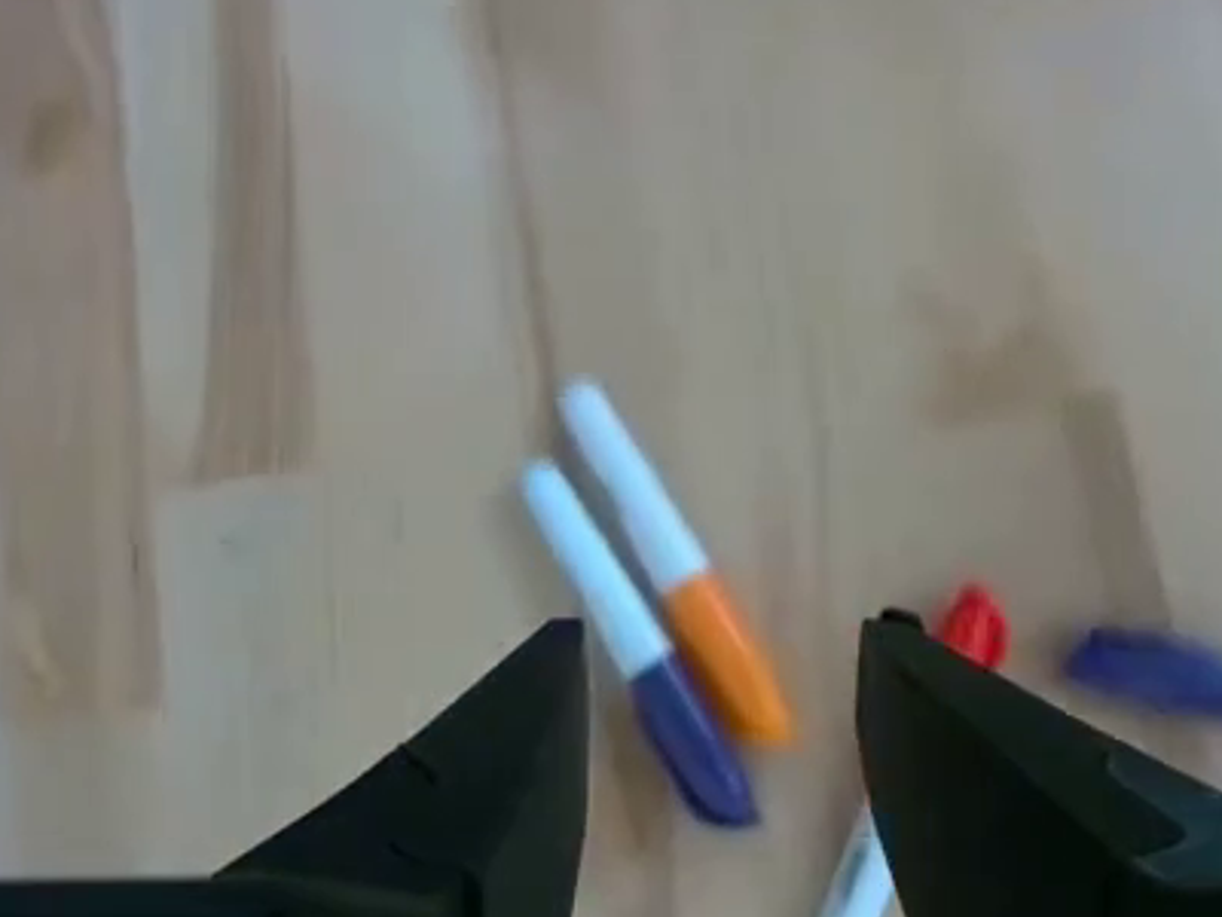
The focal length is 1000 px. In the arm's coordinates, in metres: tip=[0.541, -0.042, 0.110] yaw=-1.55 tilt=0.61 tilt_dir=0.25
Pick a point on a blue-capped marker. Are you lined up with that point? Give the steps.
Blue-capped marker: at (695, 750)
Where the gripper would land if lowered straight down: (773, 702)
Error right in the image ≈ -0.015 m
Error up in the image ≈ -0.010 m
Image right, in the arm's axes = (cos(yaw), sin(yaw)) = (cos(-1.55), sin(-1.55)) = (0.021, -1.000)
Image up, in the arm's axes = (-sin(yaw), cos(yaw)) = (1.000, 0.021)
Move = error right × image right + error up × image up = -0.015 × (0.021, -1.000) + (-0.010) × (1.000, 0.021) = (-0.010, 0.015) m
Target = tip + move = (0.541, -0.042) + (-0.010, 0.015) = (0.531, -0.027) m
Distance to move = √((-0.010)² + 0.015²) = 0.018 m
Lined up (within 0.02 m)? 0.018 < 0.02, so yes
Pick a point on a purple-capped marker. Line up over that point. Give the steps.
Purple-capped marker: at (1156, 670)
Where the gripper would land if lowered straight down: (773, 702)
Error right in the image ≈ 0.074 m
Error up in the image ≈ 0.004 m
Image right, in the arm's axes = (cos(yaw), sin(yaw)) = (cos(-1.55), sin(-1.55)) = (0.021, -1.000)
Image up, in the arm's axes = (-sin(yaw), cos(yaw)) = (1.000, 0.021)
Move = error right × image right + error up × image up = 0.074 × (0.021, -1.000) + 0.004 × (1.000, 0.021) = (0.006, -0.074) m
Target = tip + move = (0.541, -0.042) + (0.006, -0.074) = (0.547, -0.116) m
Distance to move = √(0.006² + (-0.074)²) = 0.074 m
Lined up before moving (within 0.02 m)? 0.074 ≥ 0.02, so no
